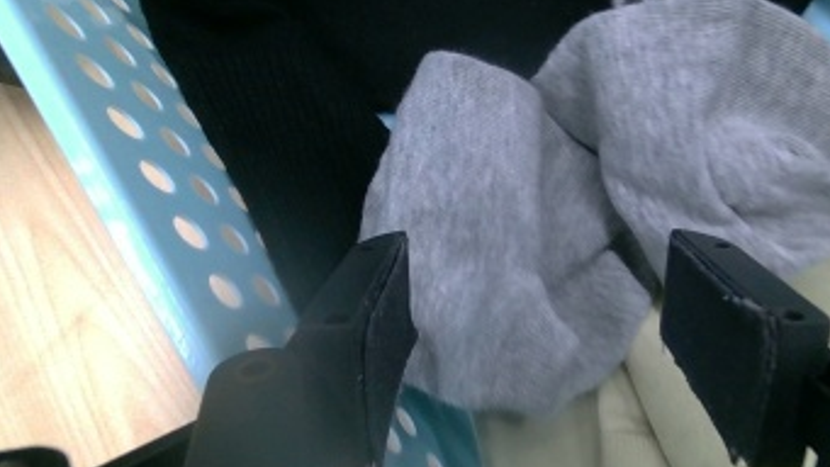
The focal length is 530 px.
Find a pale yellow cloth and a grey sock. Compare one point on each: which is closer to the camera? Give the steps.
Pale yellow cloth: at (619, 463), depth ≈ 14.3 cm
Grey sock: at (694, 83), depth ≈ 12.2 cm
Compare the depths: 12.2 < 14.3
Closer: grey sock
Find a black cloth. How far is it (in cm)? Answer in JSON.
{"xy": [295, 27], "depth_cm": 17.3}
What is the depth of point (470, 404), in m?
0.131
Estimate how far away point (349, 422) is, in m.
0.069
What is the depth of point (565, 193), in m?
0.147
